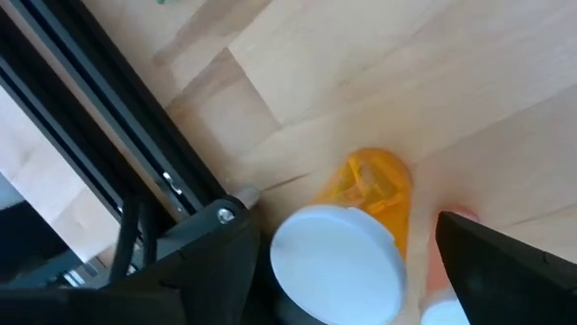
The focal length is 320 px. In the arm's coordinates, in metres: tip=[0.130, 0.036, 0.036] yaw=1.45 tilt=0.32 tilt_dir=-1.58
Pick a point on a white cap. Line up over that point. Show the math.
White cap: pixel (339, 266)
Spot straight below the gripper: (347, 230)
Offset right in the picture ~ 0.000 m
Offset up in the picture ~ -0.004 m
Picture right, in the arm's axes = (cos(yaw), sin(yaw)) = (cos(1.45), sin(1.45)) = (0.121, 0.993)
Picture up, in the arm's axes = (-sin(yaw), cos(yaw)) = (-0.993, 0.121)
Move = offset right * picture right + offset up * picture up = 0.000 * (0.121, 0.993) + (-0.004) * (-0.993, 0.121) = (0.004, 0.000) m
Goal = tip + move = (0.130, 0.036) + (0.004, 0.000) = (0.134, 0.036) m
Distance to move = sqrt(0.004**2 + 0.000**2) = 0.004 m
Lined up to begin with (within 0.02 m)? 0.004 < 0.02, so yes
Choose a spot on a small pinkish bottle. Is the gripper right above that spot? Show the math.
Small pinkish bottle: pixel (447, 321)
Spot straight below the gripper: (347, 230)
Offset right in the picture ~ 0.035 m
Offset up in the picture ~ -0.023 m
Picture right, in the arm's axes = (cos(yaw), sin(yaw)) = (cos(1.45), sin(1.45)) = (0.121, 0.993)
Picture up, in the arm's axes = (-sin(yaw), cos(yaw)) = (-0.993, 0.121)
Move = offset right * picture right + offset up * picture up = 0.035 * (0.121, 0.993) + (-0.023) * (-0.993, 0.121) = (0.027, 0.032) m
Goal = tip + move = (0.130, 0.036) + (0.027, 0.032) = (0.157, 0.068) m
Distance to move = sqrt(0.027**2 + 0.032**2) = 0.042 m
Lined up (within 0.02 m)? 0.042 >= 0.02, so no
